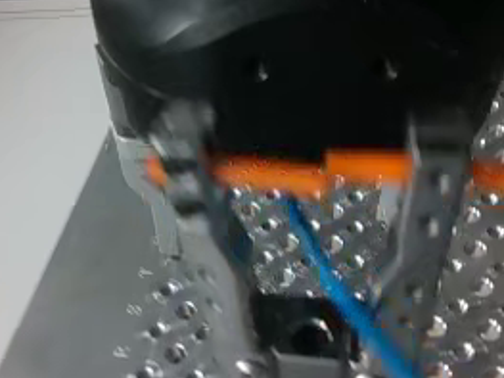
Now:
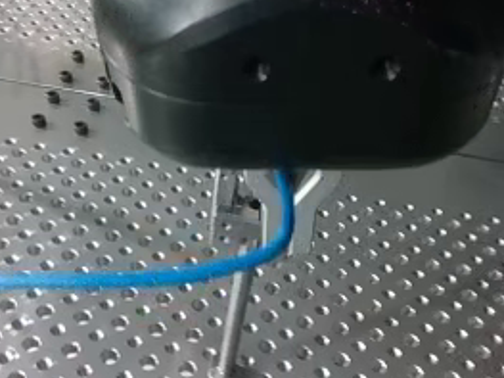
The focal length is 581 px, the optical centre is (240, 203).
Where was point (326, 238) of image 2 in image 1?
out of view
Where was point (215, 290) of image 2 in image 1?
out of view
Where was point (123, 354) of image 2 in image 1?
out of view
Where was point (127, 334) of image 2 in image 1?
out of view
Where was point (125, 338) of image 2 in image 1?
out of view
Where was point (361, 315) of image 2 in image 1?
out of view
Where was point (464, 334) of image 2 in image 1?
out of view
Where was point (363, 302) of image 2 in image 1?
out of view
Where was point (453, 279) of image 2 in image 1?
out of view
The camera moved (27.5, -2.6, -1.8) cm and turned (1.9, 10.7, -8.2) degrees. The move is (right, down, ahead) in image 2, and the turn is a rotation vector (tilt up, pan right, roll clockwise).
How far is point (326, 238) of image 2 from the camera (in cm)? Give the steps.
Same point in image 1: out of view, so can't triangulate
Depth ~ 37.4 cm
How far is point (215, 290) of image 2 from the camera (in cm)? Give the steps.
Same point in image 1: out of view, so can't triangulate
Depth ~ 33.4 cm
